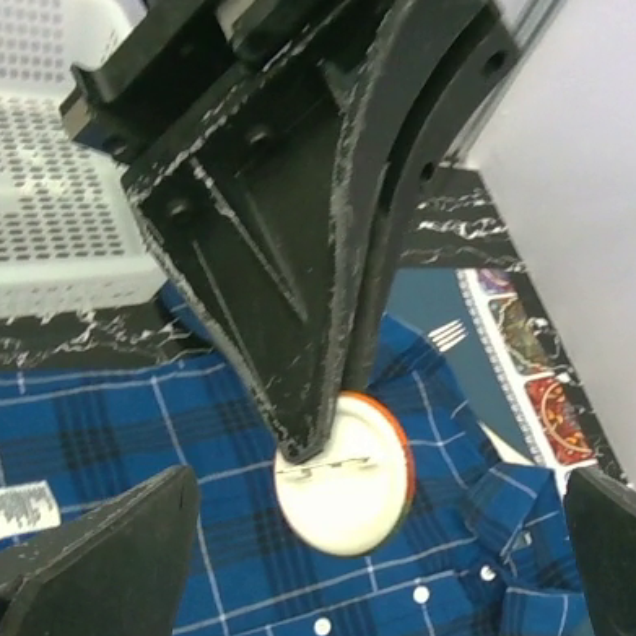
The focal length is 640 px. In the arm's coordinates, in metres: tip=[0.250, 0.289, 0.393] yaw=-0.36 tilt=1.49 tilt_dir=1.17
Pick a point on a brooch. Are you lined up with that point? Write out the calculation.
Brooch: pixel (344, 472)
Spot straight below the gripper: (348, 511)
Gap right in the image ≈ -0.003 m
Gap up in the image ≈ 0.010 m
Image right, in the arm's axes = (cos(yaw), sin(yaw)) = (cos(-0.36), sin(-0.36)) = (0.936, -0.352)
Image up, in the arm's axes = (-sin(yaw), cos(yaw)) = (0.352, 0.936)
Move = gap right × image right + gap up × image up = -0.003 × (0.936, -0.352) + 0.010 × (0.352, 0.936) = (0.001, 0.010) m
Target = tip + move = (0.250, 0.289) + (0.001, 0.010) = (0.251, 0.299) m
Length of the move = √(0.001² + 0.010²) = 0.010 m
Lined up (within 0.02 m)? 0.010 < 0.02, so yes
